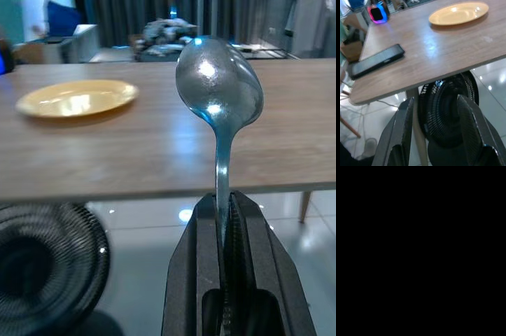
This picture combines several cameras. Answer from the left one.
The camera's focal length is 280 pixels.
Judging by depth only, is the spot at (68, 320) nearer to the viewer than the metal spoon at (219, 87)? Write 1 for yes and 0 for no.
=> 0
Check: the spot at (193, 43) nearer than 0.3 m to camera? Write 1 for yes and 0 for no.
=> 1
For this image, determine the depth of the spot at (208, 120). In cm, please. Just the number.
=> 12.1
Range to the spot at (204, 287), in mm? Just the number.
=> 65
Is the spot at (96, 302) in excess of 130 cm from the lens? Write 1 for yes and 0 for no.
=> 0
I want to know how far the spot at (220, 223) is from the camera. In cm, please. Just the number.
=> 8.6
